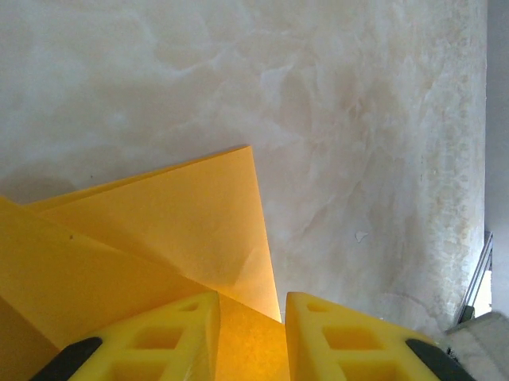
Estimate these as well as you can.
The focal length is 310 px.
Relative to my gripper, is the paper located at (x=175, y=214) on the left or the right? Left, I think.
